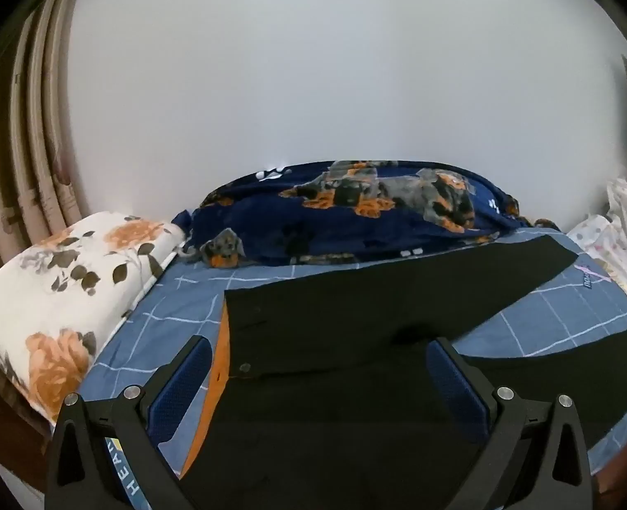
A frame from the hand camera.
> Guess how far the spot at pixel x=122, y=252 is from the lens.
about 0.472 m
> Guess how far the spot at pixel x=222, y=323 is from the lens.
about 0.375 m
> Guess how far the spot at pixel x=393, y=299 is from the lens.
about 0.366 m
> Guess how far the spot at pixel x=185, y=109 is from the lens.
about 0.531 m
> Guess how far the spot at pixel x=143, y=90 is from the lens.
about 0.485 m
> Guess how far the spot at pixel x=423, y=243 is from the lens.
about 0.480 m
